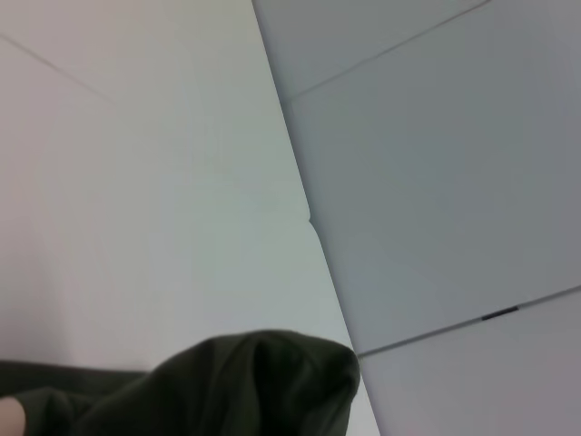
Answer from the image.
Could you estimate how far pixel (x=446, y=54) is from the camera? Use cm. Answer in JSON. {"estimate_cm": 72.0}
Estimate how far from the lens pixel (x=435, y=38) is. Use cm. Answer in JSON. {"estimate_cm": 72.9}
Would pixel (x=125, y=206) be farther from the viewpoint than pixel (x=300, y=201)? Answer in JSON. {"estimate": false}
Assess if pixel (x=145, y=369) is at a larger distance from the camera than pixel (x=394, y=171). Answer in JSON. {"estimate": false}
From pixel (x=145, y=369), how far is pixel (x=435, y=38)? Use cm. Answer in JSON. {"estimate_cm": 59.4}
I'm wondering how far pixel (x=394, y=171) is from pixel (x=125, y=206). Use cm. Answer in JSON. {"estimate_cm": 44.1}
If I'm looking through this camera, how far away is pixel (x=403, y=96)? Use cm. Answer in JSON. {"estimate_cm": 73.3}
